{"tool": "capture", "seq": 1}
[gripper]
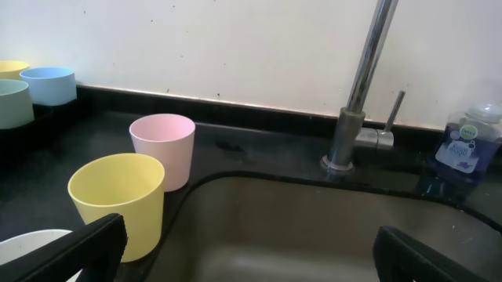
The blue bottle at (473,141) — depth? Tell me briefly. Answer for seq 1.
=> Around 39.5 cm.
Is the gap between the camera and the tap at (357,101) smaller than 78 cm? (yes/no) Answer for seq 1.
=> yes
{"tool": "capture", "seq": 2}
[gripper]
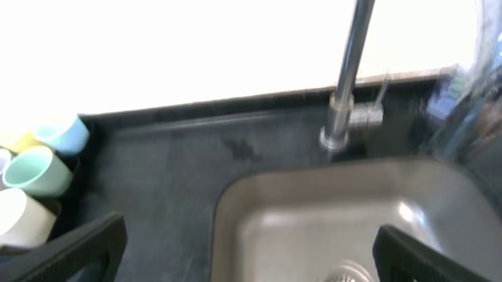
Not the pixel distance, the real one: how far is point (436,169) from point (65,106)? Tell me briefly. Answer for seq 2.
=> Somewhere around 71.3 cm.
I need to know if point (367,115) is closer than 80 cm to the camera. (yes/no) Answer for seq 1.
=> yes
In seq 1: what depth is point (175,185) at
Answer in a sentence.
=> It's roughly 33.4 cm from the lens.
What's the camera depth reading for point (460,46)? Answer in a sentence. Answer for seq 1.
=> It's 42.4 cm away.
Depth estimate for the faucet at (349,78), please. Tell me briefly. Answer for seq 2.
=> Roughly 36.4 cm from the viewpoint.
